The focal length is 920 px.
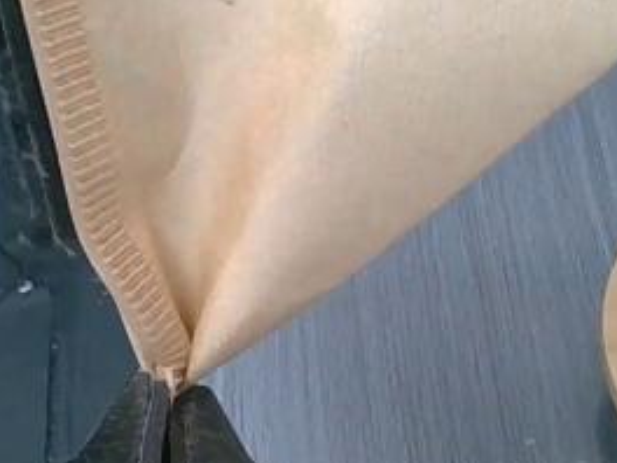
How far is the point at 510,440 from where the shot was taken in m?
0.429

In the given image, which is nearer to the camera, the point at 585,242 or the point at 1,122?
the point at 1,122

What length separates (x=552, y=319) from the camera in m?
0.450

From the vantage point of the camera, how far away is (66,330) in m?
0.485

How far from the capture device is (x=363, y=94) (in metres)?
0.136

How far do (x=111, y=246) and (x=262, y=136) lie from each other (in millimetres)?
28

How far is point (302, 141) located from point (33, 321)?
389 mm

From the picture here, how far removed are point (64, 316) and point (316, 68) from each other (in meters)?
0.384

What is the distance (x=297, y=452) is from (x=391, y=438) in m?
0.045

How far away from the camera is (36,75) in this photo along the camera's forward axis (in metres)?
0.128

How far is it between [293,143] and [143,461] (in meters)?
0.053

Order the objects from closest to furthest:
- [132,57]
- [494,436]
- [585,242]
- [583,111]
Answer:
[132,57]
[494,436]
[585,242]
[583,111]

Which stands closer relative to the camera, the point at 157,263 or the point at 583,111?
the point at 157,263

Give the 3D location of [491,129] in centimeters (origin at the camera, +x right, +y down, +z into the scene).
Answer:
(2.7, -1.5, 14.3)

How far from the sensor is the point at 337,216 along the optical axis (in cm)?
13.9

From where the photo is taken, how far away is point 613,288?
30.5cm

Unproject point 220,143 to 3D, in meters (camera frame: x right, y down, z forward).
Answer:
(-0.013, -0.013, 0.138)

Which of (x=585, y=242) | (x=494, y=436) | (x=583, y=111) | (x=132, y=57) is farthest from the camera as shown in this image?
(x=583, y=111)

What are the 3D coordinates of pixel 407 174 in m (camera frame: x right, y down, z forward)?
(0.014, -0.008, 0.141)

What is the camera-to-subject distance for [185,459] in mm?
104

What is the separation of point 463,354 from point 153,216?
0.331 meters

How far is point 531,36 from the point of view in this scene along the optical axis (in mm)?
140

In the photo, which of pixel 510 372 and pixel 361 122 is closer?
pixel 361 122
